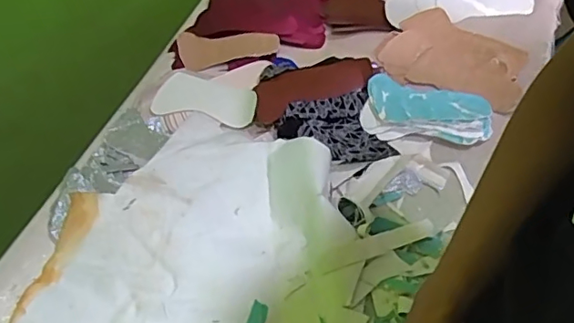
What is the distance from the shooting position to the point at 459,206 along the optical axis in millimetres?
716

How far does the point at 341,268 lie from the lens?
62.7 cm

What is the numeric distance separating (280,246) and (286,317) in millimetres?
90

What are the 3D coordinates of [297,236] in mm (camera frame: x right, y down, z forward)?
(13, 94, 683)

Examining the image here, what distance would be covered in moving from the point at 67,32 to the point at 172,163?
0.62 meters

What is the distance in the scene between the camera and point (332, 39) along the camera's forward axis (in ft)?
3.04

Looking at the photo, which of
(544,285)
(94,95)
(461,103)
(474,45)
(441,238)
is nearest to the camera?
(544,285)

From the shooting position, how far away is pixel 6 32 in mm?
1035

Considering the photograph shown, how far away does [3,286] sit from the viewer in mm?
665

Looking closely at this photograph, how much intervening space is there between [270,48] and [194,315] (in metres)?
0.46

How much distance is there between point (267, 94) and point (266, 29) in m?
0.16

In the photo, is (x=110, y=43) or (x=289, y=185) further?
(x=110, y=43)

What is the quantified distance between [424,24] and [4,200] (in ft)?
3.20

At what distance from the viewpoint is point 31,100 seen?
3.864ft

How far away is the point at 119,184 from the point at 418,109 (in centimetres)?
42.3

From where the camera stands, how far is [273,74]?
2.757 feet

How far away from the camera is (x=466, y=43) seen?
0.87m

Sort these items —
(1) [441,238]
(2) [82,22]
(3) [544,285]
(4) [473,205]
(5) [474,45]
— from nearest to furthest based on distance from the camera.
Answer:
(3) [544,285] < (4) [473,205] < (1) [441,238] < (5) [474,45] < (2) [82,22]

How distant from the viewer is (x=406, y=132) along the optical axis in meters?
0.78

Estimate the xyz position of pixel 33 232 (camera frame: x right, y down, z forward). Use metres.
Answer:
(-0.328, 0.091, 0.707)

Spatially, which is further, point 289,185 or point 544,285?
point 289,185

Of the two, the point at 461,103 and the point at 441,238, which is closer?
the point at 441,238

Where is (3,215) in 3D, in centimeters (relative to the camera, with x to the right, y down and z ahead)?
(-64.4, 12.3, 124.2)
